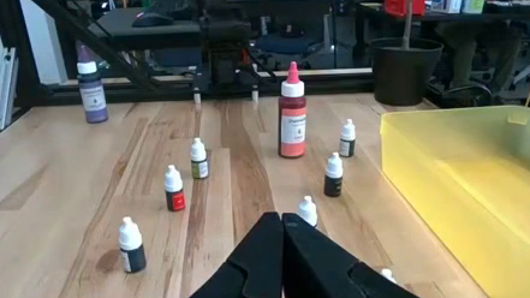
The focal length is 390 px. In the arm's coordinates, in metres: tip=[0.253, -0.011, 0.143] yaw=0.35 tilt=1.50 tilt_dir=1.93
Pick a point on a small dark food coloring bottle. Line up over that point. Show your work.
Small dark food coloring bottle: pixel (132, 248)
Spot straight below the gripper: below the picture
Gap right in the picture ~ -0.106 m
Gap up in the picture ~ 0.167 m
Picture right, in the arm's axes = (cos(yaw), sin(yaw)) = (cos(0.35), sin(0.35)) = (0.939, 0.343)
Picture up, in the arm's axes = (-sin(yaw), cos(yaw)) = (-0.343, 0.939)
Move = gap right * picture right + gap up * picture up = -0.106 * (0.939, 0.343) + 0.167 * (-0.343, 0.939) = (-0.157, 0.120) m
New position = tip + move = (0.253, -0.011) + (-0.157, 0.120) = (0.096, 0.109) m
Distance to move = sqrt((-0.157)**2 + 0.120**2) = 0.198 m
Already lined up (within 0.02 m)? 0.198 >= 0.02, so no
